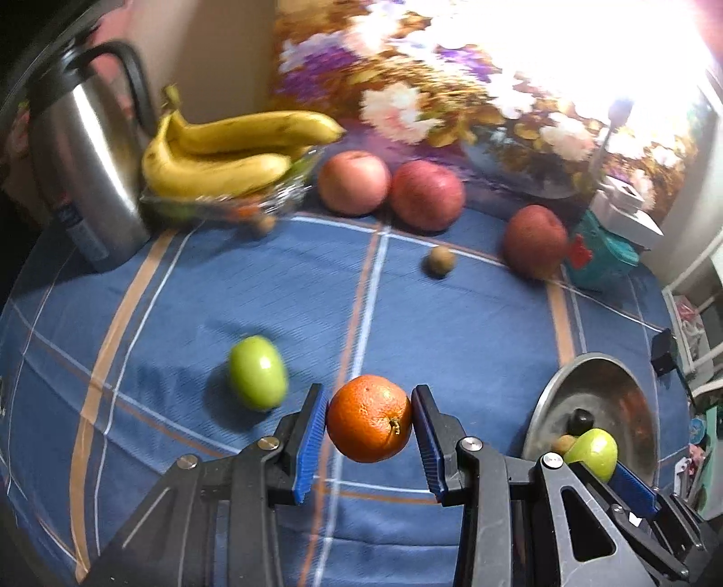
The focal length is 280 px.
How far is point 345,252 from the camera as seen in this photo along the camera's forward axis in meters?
0.25

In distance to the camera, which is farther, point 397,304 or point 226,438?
point 397,304

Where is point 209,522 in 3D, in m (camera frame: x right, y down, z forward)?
(-0.045, 0.059, 0.054)

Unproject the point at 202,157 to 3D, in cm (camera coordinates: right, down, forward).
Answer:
(-16.8, -16.5, 21.4)

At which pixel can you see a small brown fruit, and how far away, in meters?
(441,261), 0.236 meters

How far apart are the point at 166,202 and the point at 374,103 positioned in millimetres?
234

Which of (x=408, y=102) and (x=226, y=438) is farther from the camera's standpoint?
(x=408, y=102)

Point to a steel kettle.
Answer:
(86, 181)

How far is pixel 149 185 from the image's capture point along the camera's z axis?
0.19 metres

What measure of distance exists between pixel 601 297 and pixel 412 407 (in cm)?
34.8

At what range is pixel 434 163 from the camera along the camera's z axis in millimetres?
274

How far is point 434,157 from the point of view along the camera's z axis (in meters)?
0.27

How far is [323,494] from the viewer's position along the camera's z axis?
156 millimetres

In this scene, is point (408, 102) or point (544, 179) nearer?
point (408, 102)

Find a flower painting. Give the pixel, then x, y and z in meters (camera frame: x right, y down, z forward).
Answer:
[452,90], at (0.088, -0.232, 0.203)

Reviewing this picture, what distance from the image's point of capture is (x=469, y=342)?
219 millimetres

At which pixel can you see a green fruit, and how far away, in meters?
(257, 379), 0.158 meters

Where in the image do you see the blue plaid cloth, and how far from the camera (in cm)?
(452,317), 22.9 cm

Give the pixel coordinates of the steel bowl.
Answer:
[632, 396]

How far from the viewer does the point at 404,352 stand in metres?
0.21

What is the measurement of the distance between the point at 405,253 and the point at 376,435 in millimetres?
190

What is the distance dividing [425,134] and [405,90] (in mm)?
56

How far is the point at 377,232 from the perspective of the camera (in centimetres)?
26.3
